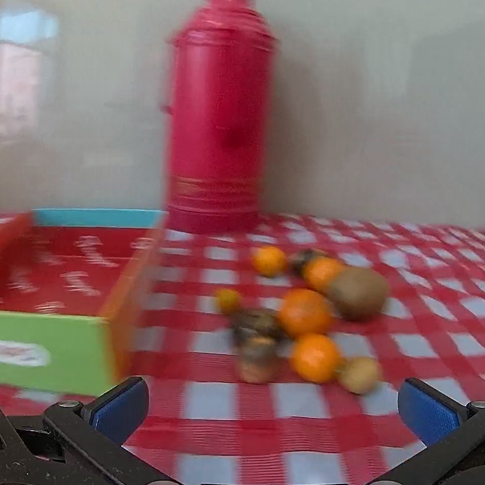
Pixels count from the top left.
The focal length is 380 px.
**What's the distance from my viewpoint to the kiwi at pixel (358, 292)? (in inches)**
12.8 in.

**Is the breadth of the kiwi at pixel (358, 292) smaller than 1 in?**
Nope.

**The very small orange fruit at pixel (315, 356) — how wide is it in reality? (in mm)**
33 mm.

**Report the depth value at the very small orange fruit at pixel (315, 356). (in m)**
0.247 m.

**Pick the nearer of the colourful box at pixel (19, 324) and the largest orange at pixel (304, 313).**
The colourful box.

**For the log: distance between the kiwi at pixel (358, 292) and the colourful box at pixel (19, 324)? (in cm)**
26.3 cm.

